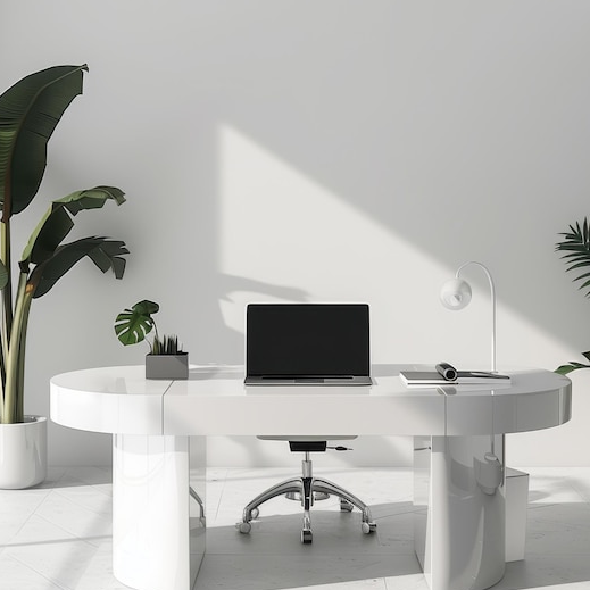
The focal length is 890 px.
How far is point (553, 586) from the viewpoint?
308 cm

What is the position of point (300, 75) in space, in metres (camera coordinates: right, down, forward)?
(0.03, -1.22, 4.91)

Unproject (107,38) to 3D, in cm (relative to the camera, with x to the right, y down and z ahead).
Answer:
(-103, -142, 491)

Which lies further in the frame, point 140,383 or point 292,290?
point 292,290

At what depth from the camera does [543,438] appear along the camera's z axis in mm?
4962

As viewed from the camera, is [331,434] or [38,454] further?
[38,454]

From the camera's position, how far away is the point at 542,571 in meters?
3.24

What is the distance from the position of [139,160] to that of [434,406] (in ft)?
8.93

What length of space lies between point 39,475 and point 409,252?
7.50ft

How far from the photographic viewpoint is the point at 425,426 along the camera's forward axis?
2.81m

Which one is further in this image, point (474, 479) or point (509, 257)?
point (509, 257)

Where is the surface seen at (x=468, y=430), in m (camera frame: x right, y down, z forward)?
(0.55, 0.43, 2.82)

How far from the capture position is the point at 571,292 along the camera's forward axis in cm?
491

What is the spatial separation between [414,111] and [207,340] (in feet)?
5.62

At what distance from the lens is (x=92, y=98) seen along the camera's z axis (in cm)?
492

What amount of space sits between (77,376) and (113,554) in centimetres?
66

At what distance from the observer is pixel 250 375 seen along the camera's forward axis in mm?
3156

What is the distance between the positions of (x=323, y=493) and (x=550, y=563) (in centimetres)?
105

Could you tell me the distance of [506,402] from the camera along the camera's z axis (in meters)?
2.84

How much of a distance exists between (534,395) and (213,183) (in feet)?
8.48

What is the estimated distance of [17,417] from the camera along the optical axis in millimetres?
4556
